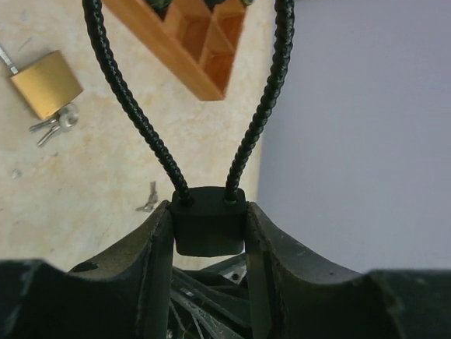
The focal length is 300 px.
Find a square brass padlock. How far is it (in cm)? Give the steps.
Position in the image: (47, 83)
Edge pixels: (25, 99), (72, 71)
Size in the image = sqrt((72 - 25)^2 + (99 - 71)^2) = 55 px
Real size ≈ 5.4 cm
Distance = focal length * real size / size in the image = 300 * 5.4 / 55 = 29.5 cm
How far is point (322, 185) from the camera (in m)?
0.74
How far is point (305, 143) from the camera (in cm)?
77.0
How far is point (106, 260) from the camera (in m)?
0.08
